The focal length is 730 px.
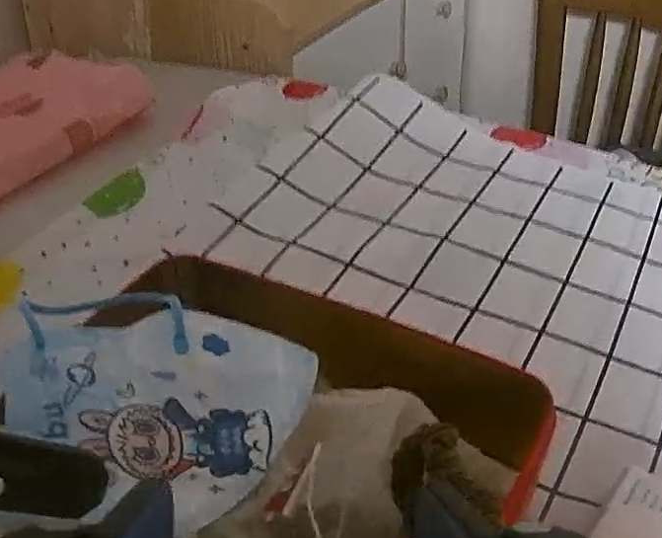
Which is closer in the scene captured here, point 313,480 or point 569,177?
point 313,480

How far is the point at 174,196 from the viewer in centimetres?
48.2

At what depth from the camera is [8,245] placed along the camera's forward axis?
44.0 cm

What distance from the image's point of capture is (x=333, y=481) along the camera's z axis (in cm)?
22.7

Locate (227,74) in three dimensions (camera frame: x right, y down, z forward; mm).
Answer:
(-92, -175, 642)

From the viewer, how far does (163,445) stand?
0.737 ft

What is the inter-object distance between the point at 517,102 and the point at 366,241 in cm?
86.1

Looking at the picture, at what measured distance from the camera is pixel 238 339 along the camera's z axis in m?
0.26

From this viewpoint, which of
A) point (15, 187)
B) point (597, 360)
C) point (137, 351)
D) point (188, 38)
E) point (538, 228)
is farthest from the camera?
point (188, 38)

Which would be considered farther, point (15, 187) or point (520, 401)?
point (15, 187)

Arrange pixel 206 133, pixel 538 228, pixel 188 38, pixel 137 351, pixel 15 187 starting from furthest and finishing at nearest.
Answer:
1. pixel 188 38
2. pixel 206 133
3. pixel 15 187
4. pixel 538 228
5. pixel 137 351

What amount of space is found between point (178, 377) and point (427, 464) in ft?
0.29

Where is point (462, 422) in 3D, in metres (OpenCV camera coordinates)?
(0.052, 0.060, 0.285)

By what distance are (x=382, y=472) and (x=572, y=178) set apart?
328mm

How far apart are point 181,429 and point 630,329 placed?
251 mm

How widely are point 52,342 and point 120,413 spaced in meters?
0.04

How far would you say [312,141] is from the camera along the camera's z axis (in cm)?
49.0

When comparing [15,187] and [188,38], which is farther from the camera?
[188,38]

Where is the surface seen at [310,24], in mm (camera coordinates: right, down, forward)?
(-19, -240, 694)

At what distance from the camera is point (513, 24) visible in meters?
1.12

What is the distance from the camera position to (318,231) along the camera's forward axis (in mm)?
439

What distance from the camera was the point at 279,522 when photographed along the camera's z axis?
7.96 inches

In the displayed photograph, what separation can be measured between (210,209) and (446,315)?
159 millimetres
